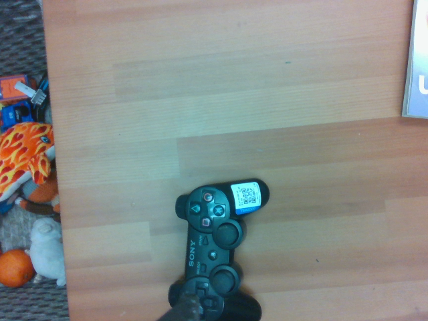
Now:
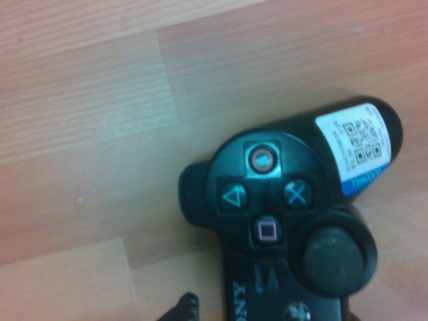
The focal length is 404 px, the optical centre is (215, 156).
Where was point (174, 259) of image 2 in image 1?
[169, 235]
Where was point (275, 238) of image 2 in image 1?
[208, 225]
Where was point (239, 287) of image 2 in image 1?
[192, 242]
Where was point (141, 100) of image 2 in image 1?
[166, 165]
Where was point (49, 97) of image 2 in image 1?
[128, 159]
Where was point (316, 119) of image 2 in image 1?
[231, 185]
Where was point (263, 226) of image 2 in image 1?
[204, 220]
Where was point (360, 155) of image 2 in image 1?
[245, 201]
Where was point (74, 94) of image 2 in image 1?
[138, 159]
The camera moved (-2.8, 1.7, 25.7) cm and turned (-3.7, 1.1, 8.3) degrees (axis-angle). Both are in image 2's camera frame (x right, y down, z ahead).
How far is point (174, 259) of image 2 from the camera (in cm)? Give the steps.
In image 1: (169, 235)
Lens distortion: small
With the camera's turn undone = (169, 235) rotated by (3.7, -1.1, -8.3) degrees = (172, 215)
Shift in y = 215 - 259 = -44 px
Pixels from centre = 215 - 156 = 59 px
Depth = (focal length * move down - pixels from centre * move ahead) / shift = (404 * 1.7 - 59 * 25.7) / (-44) = (686.8 - 1516.3) / (-44) = -829.5 / (-44) = 18.9 cm
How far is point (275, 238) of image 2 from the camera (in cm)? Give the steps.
In image 1: (208, 225)
Lens distortion: small
With the camera's turn undone = (208, 225) rotated by (3.7, -1.1, -8.3) degrees = (208, 199)
Shift in x = 208 - 275 = -67 px
Pixels from centre = 208 - 215 = -7 px
Depth = (focal length * move right - pixels from centre * move ahead) / shift = (404 * (-2.8) - (-7) * 25.7) / (-67) = (-1131.2 - (-179.9)) / (-67) = -951.3 / (-67) = 14.2 cm
